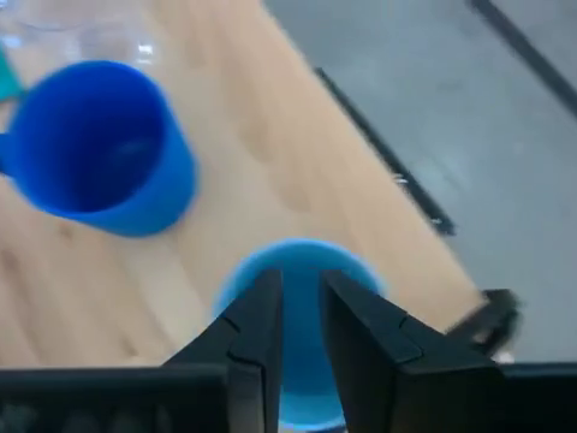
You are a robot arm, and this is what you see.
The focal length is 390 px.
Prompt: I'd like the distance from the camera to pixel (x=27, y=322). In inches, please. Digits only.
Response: 15.6

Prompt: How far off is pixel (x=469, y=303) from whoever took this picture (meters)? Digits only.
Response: 0.274

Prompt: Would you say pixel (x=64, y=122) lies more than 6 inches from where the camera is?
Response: yes

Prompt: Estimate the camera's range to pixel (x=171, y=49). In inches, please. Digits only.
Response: 12.0

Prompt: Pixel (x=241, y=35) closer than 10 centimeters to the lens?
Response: no

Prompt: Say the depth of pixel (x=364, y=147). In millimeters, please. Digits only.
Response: 293

